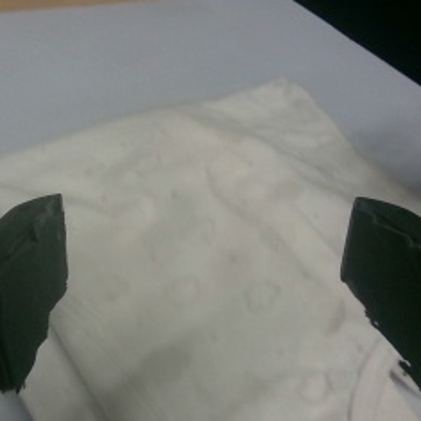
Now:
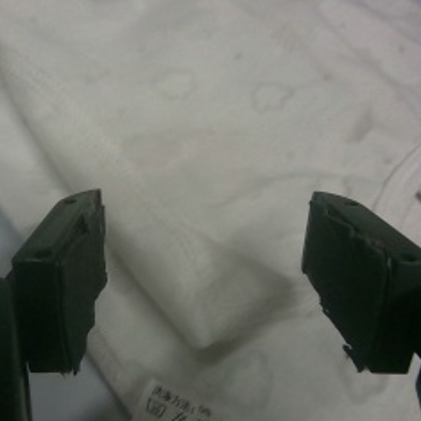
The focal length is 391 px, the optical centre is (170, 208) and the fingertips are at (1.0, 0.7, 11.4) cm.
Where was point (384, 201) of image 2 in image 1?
[360, 391]
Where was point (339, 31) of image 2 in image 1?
[313, 223]
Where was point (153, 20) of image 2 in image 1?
[161, 231]
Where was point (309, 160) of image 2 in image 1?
[296, 356]
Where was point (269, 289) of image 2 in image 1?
out of view
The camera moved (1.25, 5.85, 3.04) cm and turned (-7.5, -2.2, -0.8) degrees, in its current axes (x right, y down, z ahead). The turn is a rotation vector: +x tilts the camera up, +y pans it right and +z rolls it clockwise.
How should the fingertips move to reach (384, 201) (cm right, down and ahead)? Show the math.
Match in image 1: (360, 391)
Lens distortion: small
Corrected for the turn = (360, 391) rotated by (7.5, 2.2, 0.8) degrees = (366, 337)
Shift in y = 337 - 201 = 136 px
Pixels from centre = 337 - 208 = 129 px
Depth = (focal length · move down - pixels from centre · move ahead) / shift = (391 · 5.85 - 129 · 3.04) / 136 = (2287.35 - 392.16) / 136 = 1895.19 / 136 = 13.9 cm
Right of the camera = (x - centre x) · depth / focal length = (384 - 170) · 13.9 / 391 = 7.6 cm
Down from the camera = (y - centre y) · depth / focal length = (201 - 208) · 13.9 / 391 = -0.2 cm
From the fingertips = (right, down, depth) - fingertips = (7.6, -0.2, 13.9) - (1.0, 0.7, 11.4) = (6.6, -0.9, 2.5) cm
Between the fingers? no
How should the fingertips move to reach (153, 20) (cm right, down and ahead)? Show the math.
Match in image 1: (161, 231)
Lens distortion: small
Corrected for the turn = (161, 231) rotated by (7.5, 2.2, 0.8) degrees = (176, 180)
Shift in y = 180 - 20 = 160 px
Pixels from centre = 180 - 208 = -28 px
Depth = (focal length · move down - pixels from centre · move ahead) / shift = (391 · 5.85 - (-28) · 3.04) / 160 = (2287.35 - (-85.12)) / 160 = 2372.47 / 160 = 14.8 cm
Right of the camera = (x - centre x) · depth / focal length = (153 - 170) · 14.8 / 391 = -0.6 cm
Down from the camera = (y - centre y) · depth / focal length = (20 - 208) · 14.8 / 391 = -7.1 cm
From the fingertips = (right, down, depth) - fingertips = (-0.6, -7.1, 14.8) - (1.0, 0.7, 11.4) = (-1.6, -7.8, 3.4) cm
Between the fingers? no
